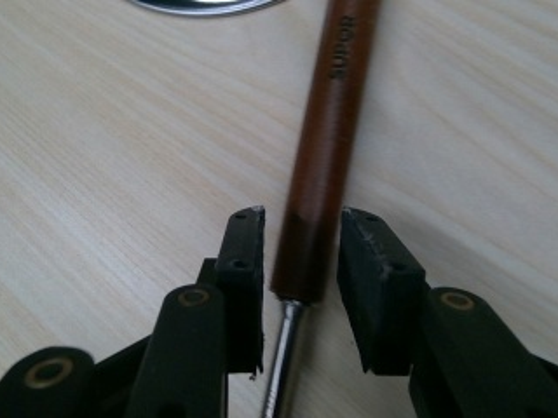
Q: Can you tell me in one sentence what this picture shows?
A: A black robotic gripper has its two fingers on either side of a brown handle with a metal shaft, lying on a light wood-grain surface, with part of a shiny metal object at the top edge.
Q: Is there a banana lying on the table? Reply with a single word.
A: No
Q: So how far away from us is the handle at column 332, row 112 in this picture? No need to be exact.
A: Measured from the camera, the handle at column 332, row 112 is 124 mm away.
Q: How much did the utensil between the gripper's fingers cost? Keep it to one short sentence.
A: The photo doesn't show what it cost, so I can't tell.
Q: What's the camera depth reading for the surface at column 356, row 126? No need to be exact.
A: The distance between the lens and the surface at column 356, row 126 is 130 mm.
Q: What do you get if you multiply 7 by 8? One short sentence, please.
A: Multiplying 7 by 8 gives 56.
Q: Measure the straight-line distance from the handle at column 332, row 112 to the surface at column 485, row 215. No need to be exact.
A: Going straight from the handle at column 332, row 112 to the surface at column 485, row 215 covers 59 mm.
Q: Along the viewing direction, how far away is the surface at column 189, row 204? No need to be exact.
A: The surface at column 189, row 204 appears at a camera distance of 138 mm.
